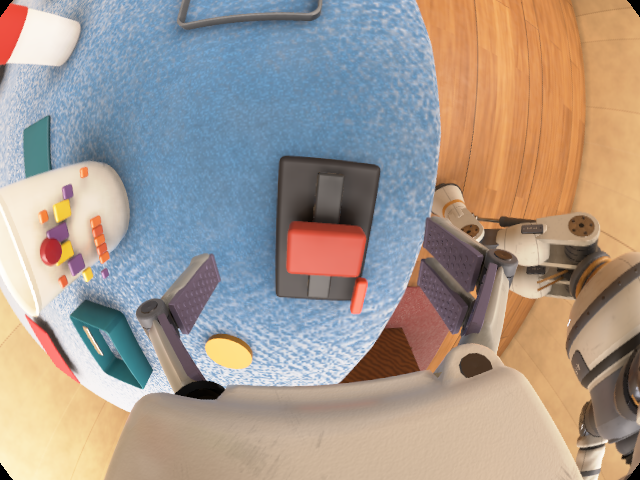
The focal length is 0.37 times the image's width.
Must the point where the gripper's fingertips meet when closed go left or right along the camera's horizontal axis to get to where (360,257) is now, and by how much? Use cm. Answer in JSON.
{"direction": "right", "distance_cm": 2.9}

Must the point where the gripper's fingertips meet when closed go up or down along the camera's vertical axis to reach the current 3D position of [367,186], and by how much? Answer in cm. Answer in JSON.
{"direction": "up", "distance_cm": 5.3}

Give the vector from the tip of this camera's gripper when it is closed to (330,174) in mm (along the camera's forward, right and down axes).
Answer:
(35, 8, -59)

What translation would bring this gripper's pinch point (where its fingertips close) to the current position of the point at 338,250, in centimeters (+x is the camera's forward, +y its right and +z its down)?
(3.5, 1.3, -0.4)

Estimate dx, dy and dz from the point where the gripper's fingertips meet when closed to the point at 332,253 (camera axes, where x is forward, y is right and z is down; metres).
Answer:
(0.035, 0.009, -0.002)

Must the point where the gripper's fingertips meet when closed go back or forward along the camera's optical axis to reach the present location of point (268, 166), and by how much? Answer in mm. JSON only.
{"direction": "forward", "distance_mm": 44}

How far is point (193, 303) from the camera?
0.321 feet

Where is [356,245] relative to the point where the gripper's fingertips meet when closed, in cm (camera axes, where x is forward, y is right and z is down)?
(3.4, 2.6, -0.8)

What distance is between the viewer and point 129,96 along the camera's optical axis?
0.135 meters

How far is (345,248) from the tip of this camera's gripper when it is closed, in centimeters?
3.9

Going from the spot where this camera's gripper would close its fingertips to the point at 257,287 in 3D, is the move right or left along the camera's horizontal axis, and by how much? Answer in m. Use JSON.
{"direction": "left", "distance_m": 0.060}

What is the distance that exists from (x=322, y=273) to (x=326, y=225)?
0.035m

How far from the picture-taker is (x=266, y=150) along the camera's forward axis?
0.168 m

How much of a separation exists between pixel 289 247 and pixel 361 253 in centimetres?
5.1

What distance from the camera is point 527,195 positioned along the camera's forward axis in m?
0.938

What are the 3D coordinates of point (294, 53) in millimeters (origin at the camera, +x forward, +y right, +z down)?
(138, -19, -141)

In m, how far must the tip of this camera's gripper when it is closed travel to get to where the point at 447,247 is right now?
0.068

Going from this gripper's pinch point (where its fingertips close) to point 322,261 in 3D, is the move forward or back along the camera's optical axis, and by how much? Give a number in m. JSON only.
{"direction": "forward", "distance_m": 0.038}

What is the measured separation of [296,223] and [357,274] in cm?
5.9

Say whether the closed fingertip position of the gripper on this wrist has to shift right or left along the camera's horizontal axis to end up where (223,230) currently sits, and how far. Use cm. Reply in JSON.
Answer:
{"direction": "left", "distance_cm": 8.4}
